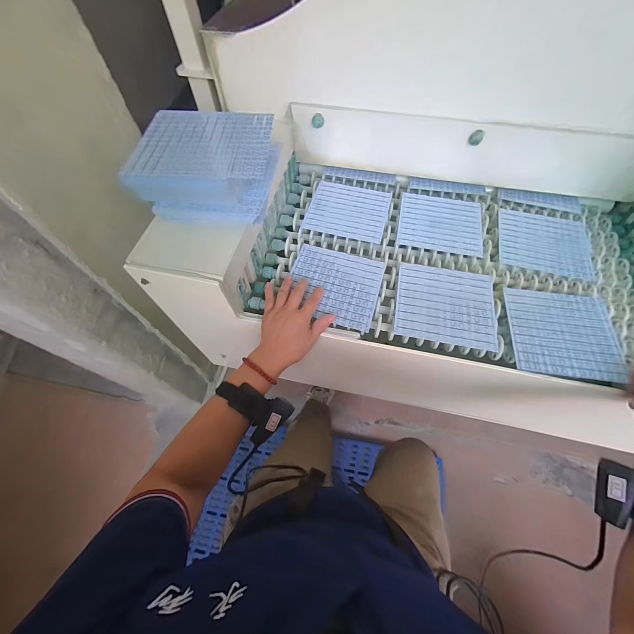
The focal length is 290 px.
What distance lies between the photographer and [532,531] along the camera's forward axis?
1161 millimetres

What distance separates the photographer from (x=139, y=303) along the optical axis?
2.649ft

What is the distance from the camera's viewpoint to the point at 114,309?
2.412 feet

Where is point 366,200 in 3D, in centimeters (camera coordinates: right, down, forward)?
(10.7, -24.9, 62.1)

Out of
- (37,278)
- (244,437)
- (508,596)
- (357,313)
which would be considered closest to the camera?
(244,437)

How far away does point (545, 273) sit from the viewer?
53.0cm

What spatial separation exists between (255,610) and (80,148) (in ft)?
2.487

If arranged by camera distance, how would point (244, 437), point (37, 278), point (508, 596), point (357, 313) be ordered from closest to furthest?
point (244, 437) < point (357, 313) < point (37, 278) < point (508, 596)

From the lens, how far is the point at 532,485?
3.905 feet

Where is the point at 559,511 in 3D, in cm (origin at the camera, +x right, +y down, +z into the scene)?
(95.1, 76.3, 113.7)

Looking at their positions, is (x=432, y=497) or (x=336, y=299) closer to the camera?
(x=336, y=299)

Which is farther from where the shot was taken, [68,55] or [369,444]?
[369,444]

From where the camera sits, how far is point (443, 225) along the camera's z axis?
58.5 cm

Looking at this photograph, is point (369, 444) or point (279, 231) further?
point (369, 444)

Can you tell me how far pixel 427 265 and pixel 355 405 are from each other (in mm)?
899

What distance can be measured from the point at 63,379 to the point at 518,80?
1.983 m

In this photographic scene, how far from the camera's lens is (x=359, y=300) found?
495 millimetres

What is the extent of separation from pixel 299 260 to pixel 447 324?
0.279 meters

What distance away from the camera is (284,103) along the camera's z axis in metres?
0.566

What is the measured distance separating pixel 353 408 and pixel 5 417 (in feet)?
5.136

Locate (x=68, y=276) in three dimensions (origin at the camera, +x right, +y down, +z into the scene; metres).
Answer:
(-0.511, -0.084, 0.597)

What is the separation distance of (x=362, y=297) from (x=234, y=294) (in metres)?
0.213

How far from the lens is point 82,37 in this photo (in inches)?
21.22
